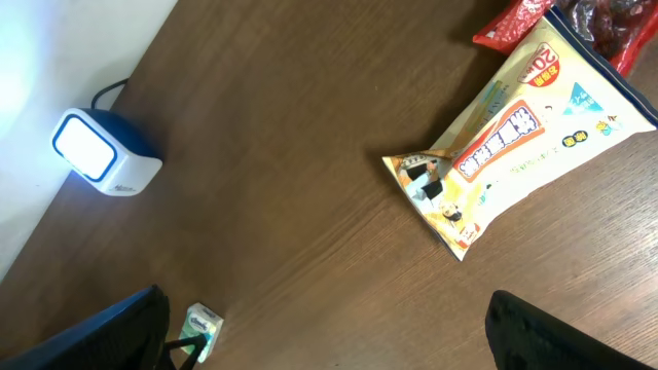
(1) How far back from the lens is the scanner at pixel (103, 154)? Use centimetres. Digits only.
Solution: 46.9
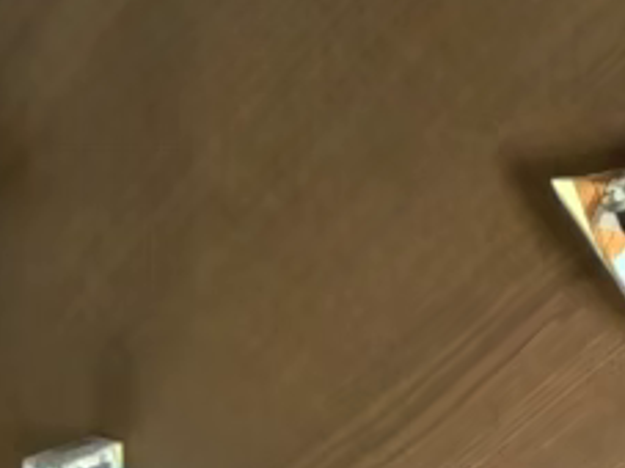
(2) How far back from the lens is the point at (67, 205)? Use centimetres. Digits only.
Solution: 51.4
